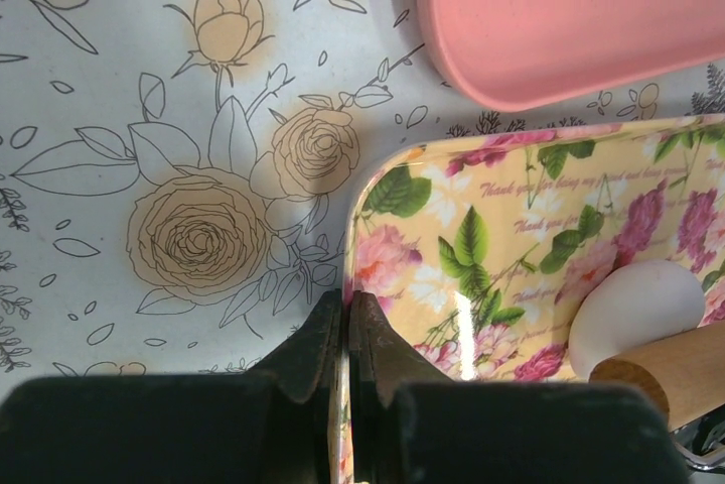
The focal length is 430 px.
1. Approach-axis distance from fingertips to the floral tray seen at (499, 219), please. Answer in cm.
Around 3.1cm to go.
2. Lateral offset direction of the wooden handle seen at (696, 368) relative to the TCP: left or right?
Going by the photo, right.
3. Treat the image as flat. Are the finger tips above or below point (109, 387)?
The finger tips appear above point (109, 387) in the image.
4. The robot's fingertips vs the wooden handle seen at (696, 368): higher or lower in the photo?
The robot's fingertips are higher in the photo.
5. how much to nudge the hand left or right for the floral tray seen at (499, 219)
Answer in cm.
5.6cm right, more or less.
